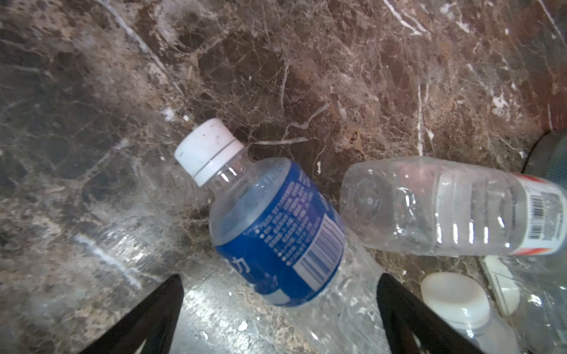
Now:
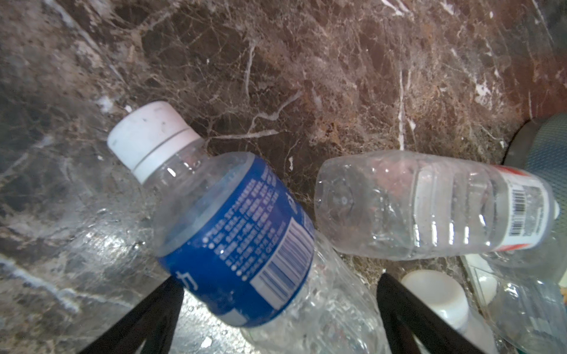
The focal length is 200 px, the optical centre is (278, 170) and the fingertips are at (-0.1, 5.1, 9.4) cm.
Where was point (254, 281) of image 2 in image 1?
[296, 266]
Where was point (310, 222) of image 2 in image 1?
[340, 218]
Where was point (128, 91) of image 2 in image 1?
[186, 103]
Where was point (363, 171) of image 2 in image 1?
[385, 176]
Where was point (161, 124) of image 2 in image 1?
[216, 137]
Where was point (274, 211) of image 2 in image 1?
[311, 208]
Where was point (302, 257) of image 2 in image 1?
[335, 247]
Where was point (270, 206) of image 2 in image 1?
[307, 204]
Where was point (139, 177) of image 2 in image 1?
[199, 181]
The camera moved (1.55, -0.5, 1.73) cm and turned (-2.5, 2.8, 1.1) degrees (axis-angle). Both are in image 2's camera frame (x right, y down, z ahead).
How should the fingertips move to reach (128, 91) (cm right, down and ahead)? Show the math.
In image 1: (186, 103)
Lens distortion: small
With the camera's turn undone = (186, 103) rotated by (2.5, -2.8, -1.1) degrees = (171, 93)
Shift in x = 171 − 128 = 43 px
Pixels from centre = 171 − 278 = -107 px
Depth = (focal length × move right − pixels from centre × move ahead) / shift = (200 × 1.55 − (-107) × 1.73) / 43 = (310 − (-185.11)) / 43 = 495.11 / 43 = 11.5 cm
Right of the camera ≈ -8.6 cm
Down from the camera ≈ -4.3 cm
From the fingertips = (right, down, depth) − fingertips = (-8.6, -4.3, 11.5) − (-0.1, 5.1, 9.4) = (-8.5, -9.4, 2.1) cm
Would closing now pinch that exact spot? no
